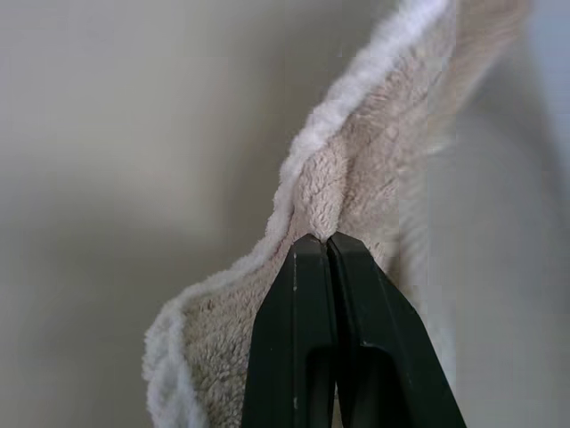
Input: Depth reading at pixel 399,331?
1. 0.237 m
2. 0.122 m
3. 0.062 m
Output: 3
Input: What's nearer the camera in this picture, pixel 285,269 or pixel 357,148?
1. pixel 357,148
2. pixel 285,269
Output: 2
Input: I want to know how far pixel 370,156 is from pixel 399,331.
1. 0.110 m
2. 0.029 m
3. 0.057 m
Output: 3
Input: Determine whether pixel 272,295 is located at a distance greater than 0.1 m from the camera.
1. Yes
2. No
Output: 2
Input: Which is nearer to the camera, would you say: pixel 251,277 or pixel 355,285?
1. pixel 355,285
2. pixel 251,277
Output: 1
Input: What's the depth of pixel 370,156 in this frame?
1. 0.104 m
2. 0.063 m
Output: 1
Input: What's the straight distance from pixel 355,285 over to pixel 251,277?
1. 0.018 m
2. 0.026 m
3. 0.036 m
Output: 3
